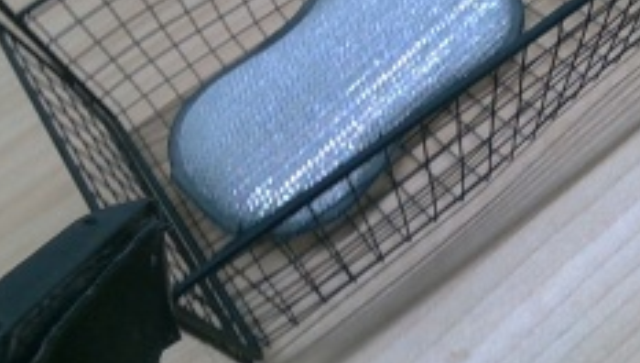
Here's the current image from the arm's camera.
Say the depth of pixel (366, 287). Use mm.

228 mm.

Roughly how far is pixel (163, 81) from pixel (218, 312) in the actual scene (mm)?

131 mm.

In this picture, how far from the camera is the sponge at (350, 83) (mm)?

249 mm.

